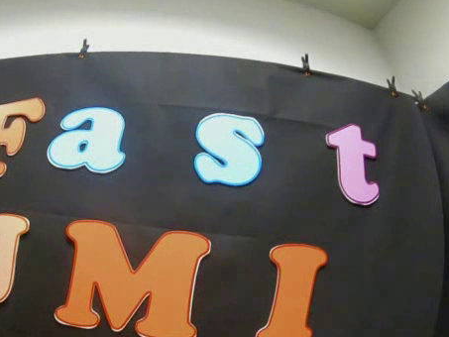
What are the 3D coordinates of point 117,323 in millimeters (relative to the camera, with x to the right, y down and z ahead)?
(-260, 455, 711)

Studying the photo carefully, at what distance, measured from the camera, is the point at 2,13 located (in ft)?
4.18

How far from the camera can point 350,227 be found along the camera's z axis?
908 millimetres

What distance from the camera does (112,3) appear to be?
4.346 feet

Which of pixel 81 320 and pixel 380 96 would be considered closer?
pixel 81 320

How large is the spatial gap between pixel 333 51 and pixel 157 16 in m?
0.79

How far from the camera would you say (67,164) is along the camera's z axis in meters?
0.88

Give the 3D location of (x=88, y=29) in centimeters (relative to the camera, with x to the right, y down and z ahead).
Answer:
(-52.9, -72.7, 122.0)

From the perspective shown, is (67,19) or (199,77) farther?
(67,19)

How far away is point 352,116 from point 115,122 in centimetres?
79.1

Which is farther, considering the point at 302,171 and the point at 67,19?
the point at 67,19

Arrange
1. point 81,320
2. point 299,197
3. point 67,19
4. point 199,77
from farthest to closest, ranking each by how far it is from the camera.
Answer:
point 67,19, point 199,77, point 299,197, point 81,320

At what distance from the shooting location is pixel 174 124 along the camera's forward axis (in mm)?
969

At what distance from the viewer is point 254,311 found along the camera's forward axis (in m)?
0.77

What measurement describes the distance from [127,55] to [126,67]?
6.5 cm

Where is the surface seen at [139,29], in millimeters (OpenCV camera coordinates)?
(-307, -694, 1244)

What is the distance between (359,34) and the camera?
1.51 meters

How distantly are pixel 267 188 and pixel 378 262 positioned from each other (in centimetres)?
43.5

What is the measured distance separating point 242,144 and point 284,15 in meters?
0.96

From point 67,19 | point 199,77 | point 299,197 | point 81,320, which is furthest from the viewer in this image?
point 67,19

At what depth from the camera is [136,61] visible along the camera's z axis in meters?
1.07

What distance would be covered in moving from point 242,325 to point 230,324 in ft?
0.11

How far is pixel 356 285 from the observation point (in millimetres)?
843
